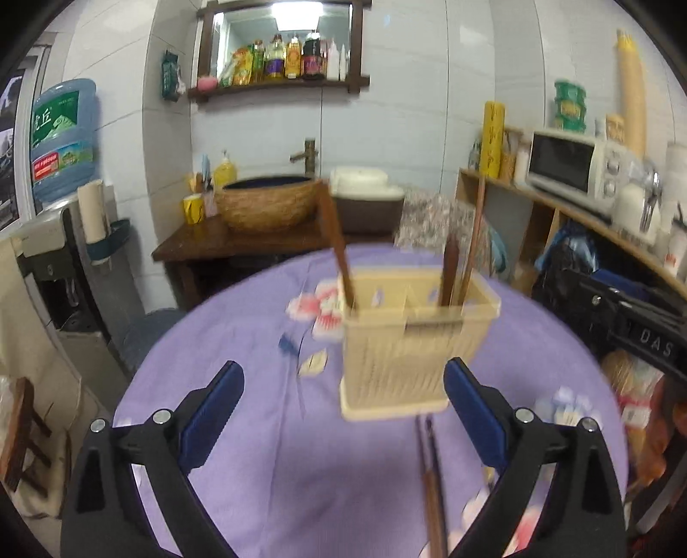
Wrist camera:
Input: Depth to the wooden spoon @ (x=449, y=275), please. Round it.
Output: About 0.25 meters
Input: Can you tell how far the beige utensil holder @ (x=419, y=339) is from the camera? Round it.
Output: About 0.21 meters
Input: I'm wondering how far the wooden spoon @ (x=449, y=275) is from the purple-clothed counter @ (x=241, y=344). Round it.
Output: About 0.30 meters
Input: Tell me how far into the scene the purple-clothed counter @ (x=241, y=344) sits, measured from the camera. Round it.
Output: About 0.37 meters
